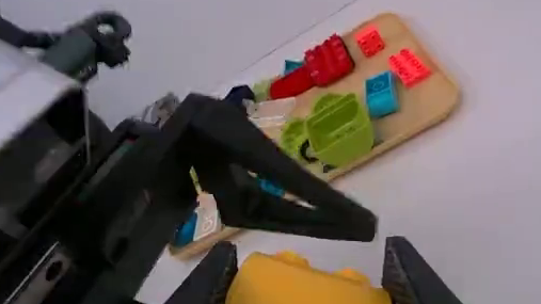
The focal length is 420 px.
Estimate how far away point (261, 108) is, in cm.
61.0
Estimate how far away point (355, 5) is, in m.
0.726
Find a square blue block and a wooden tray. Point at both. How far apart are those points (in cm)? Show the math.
Square blue block: at (380, 88), depth ~ 47.5 cm
Wooden tray: at (430, 101), depth ~ 44.5 cm
Offset in the image plane ~ 5.1 cm
Depth offset = 47.5 - 44.5 = 3.0 cm
Straight-line distance = sqrt(offset in the image plane**2 + depth offset**2) = sqrt(5.1**2 + 3.0**2) = 5.9 cm
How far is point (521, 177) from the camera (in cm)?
33.0
